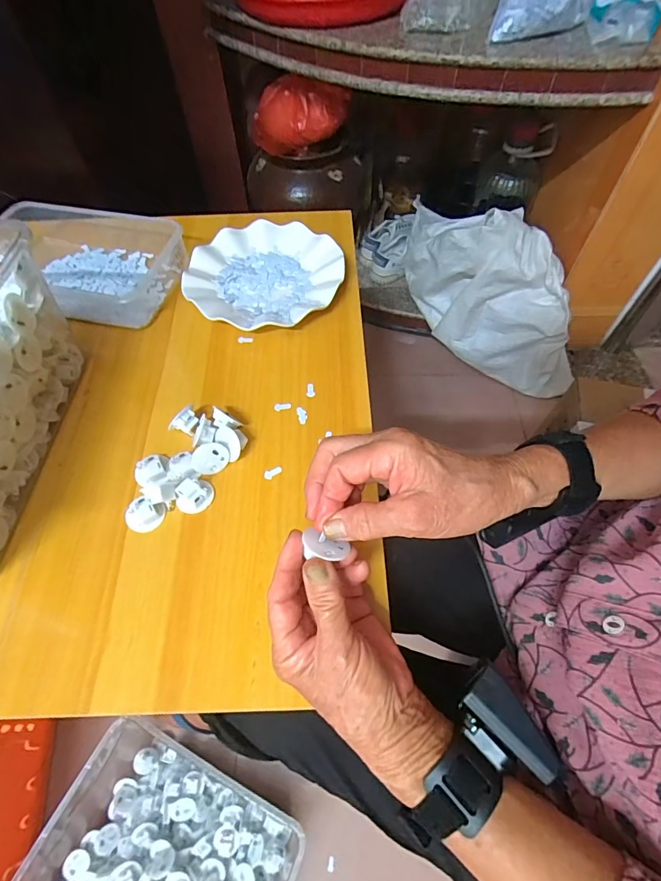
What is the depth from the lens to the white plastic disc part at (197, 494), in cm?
38.1
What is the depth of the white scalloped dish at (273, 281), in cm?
52.4
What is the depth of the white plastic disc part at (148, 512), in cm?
37.7
